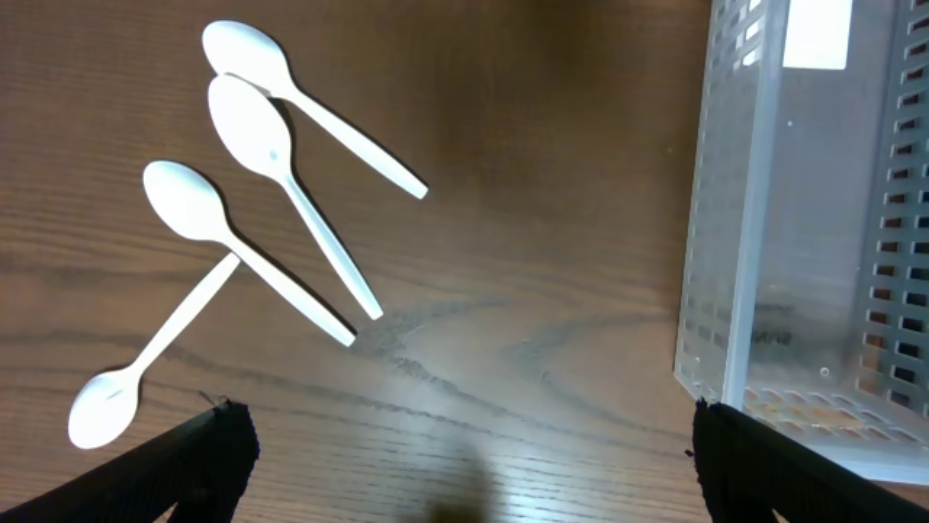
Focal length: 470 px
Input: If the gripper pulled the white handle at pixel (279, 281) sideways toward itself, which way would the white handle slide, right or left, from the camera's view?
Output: Right
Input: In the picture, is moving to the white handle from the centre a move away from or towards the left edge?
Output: Towards
